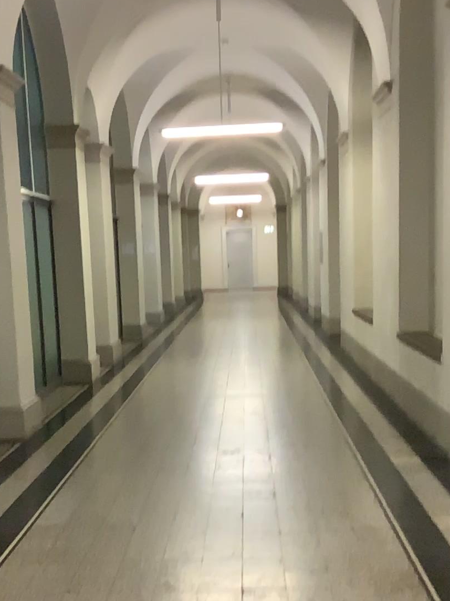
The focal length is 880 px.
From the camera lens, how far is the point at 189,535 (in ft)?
15.0

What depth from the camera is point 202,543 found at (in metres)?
4.46

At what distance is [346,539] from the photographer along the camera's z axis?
448cm

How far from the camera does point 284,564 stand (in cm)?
416
